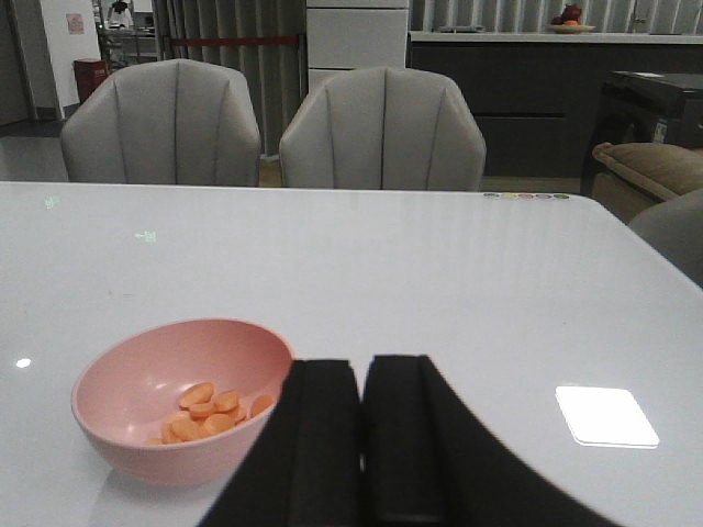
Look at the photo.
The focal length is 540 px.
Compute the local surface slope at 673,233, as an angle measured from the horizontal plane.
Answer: 63°
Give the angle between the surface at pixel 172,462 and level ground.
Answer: 75°
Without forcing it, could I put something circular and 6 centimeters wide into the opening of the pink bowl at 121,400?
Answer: Yes
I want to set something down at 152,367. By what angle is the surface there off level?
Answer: 70°
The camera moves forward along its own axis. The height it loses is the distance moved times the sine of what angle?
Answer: 25°
